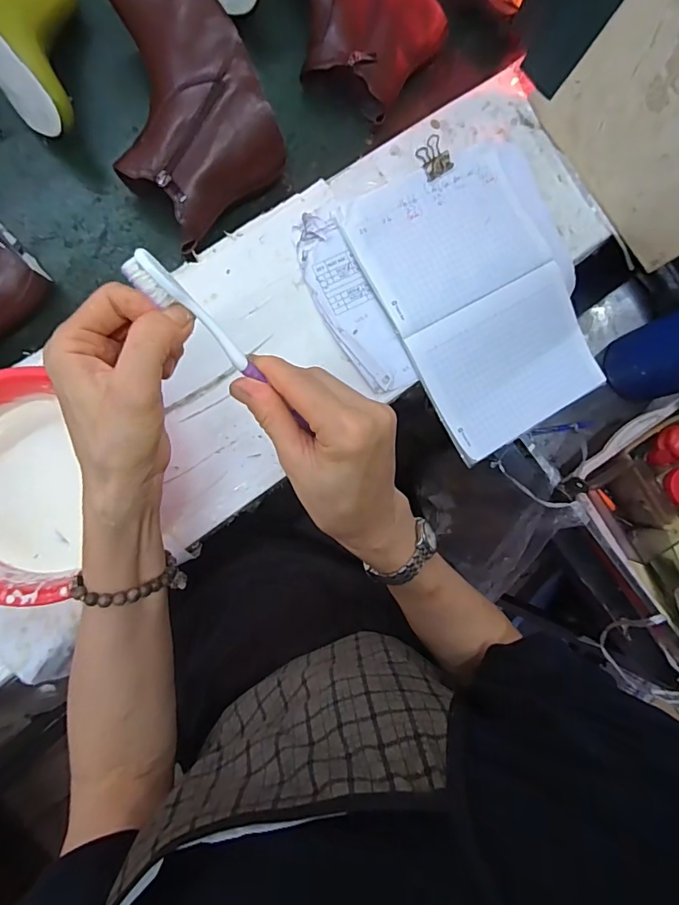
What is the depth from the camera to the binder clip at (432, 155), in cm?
50.5
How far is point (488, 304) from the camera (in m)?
0.505
